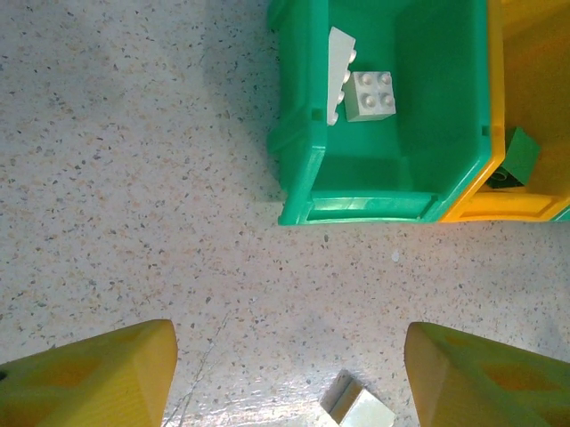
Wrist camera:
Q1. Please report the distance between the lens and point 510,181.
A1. 0.290 meters

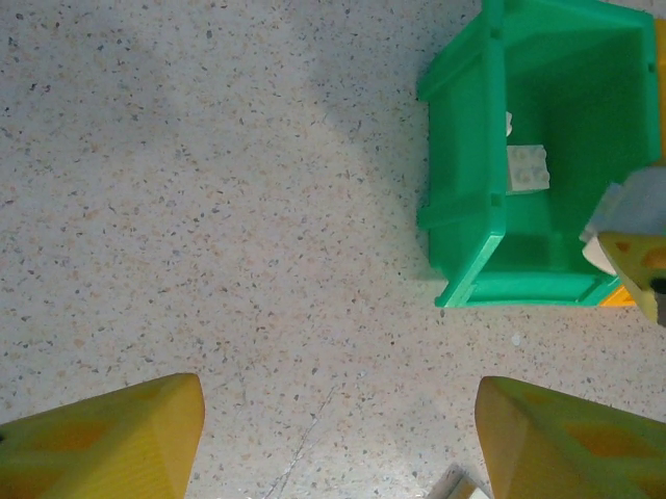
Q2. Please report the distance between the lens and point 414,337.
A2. 0.269 meters

